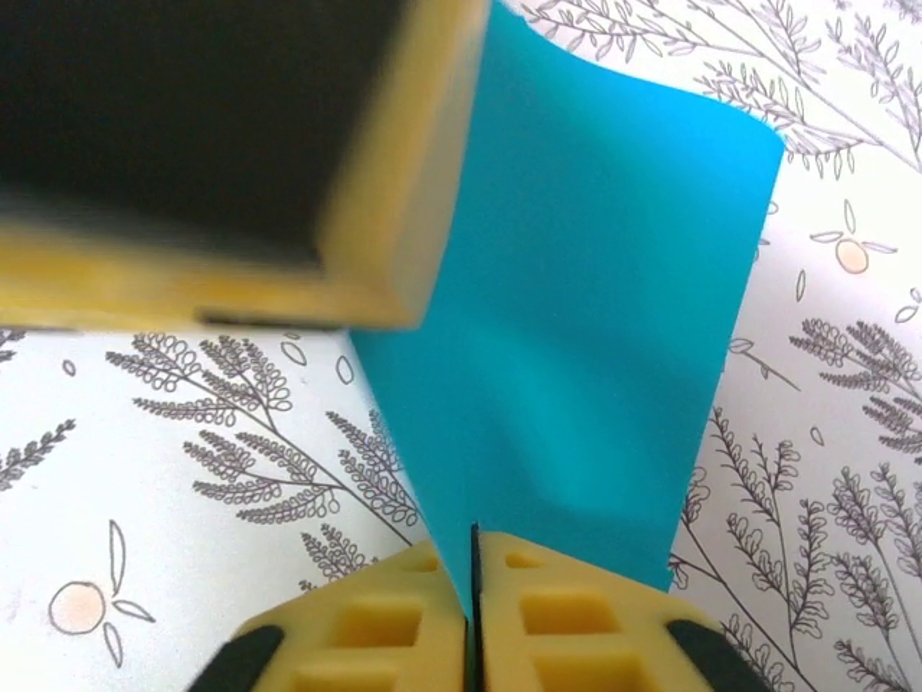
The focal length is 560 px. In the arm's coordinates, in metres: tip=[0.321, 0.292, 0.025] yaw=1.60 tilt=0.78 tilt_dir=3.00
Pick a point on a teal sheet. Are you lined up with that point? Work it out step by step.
Teal sheet: at (545, 400)
Going straight down, the gripper lands at: (462, 557)
Gap right in the picture ≈ 0.017 m
Gap up in the picture ≈ 0.030 m
Picture right, in the arm's axes = (cos(yaw), sin(yaw)) = (cos(1.60), sin(1.60)) = (-0.029, 1.000)
Picture up, in the arm's axes = (-sin(yaw), cos(yaw)) = (-1.000, -0.029)
Move = gap right · picture right + gap up · picture up = 0.017 · (-0.029, 1.000) + 0.030 · (-1.000, -0.029) = (-0.030, 0.016) m
Goal = tip + move = (0.321, 0.292) + (-0.030, 0.016) = (0.291, 0.308) m
Distance to move = √((-0.030)² + 0.016²) = 0.034 m
Lined up (within 0.02 m)? 0.034 ≥ 0.02, so no
